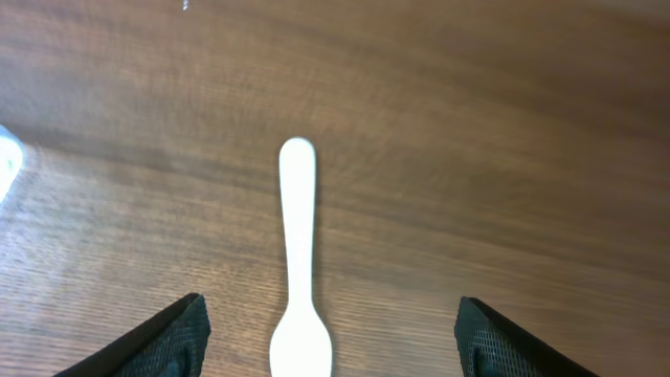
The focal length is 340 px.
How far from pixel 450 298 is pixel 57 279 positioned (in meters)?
0.231

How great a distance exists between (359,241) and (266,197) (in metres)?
0.066

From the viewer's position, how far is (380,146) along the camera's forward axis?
9.58 inches

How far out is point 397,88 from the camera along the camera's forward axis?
261 millimetres

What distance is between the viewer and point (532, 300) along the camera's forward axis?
0.230m

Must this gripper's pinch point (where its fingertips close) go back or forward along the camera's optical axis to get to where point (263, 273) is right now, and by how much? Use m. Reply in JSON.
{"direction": "forward", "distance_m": 0.109}

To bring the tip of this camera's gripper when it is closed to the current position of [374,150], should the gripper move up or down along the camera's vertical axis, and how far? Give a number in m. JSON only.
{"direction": "up", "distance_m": 0.061}

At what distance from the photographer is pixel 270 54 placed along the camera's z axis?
0.249 m

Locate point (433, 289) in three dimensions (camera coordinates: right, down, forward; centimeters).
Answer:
(6.6, 6.6, 22.0)

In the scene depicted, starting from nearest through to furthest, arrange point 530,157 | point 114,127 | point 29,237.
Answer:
1. point 29,237
2. point 114,127
3. point 530,157

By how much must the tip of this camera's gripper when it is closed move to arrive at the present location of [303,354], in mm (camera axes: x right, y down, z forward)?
(-16, 59, 94)

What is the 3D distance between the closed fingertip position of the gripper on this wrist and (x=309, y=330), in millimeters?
109

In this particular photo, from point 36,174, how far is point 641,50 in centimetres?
50.7

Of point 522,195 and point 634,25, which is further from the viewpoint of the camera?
point 634,25

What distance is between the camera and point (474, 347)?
8.3cm

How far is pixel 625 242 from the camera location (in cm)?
25.9

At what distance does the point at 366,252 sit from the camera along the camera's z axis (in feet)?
0.718

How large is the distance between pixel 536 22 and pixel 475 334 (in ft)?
1.100

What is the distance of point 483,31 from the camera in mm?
296

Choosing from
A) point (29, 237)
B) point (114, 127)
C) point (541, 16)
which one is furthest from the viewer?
point (541, 16)

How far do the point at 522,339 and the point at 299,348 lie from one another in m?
0.147

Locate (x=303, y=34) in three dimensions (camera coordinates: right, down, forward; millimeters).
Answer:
(-22, -118, 260)

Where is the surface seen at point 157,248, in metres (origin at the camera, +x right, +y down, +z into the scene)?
(-0.101, 0.036, 0.197)

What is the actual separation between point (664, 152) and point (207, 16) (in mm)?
396

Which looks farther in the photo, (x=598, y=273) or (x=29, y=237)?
(x=598, y=273)

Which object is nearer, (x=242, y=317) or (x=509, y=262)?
(x=242, y=317)

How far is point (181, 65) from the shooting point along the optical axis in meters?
0.233
